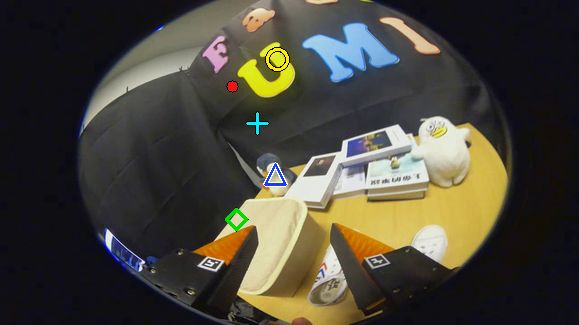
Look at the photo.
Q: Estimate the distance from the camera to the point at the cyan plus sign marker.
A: ~81.6 centimeters
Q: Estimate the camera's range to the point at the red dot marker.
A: ~70.0 centimeters
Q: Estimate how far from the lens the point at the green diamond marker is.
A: ~35.0 centimeters
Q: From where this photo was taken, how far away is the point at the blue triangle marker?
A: ~57.6 centimeters
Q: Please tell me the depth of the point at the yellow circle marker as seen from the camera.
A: ~51.6 centimeters
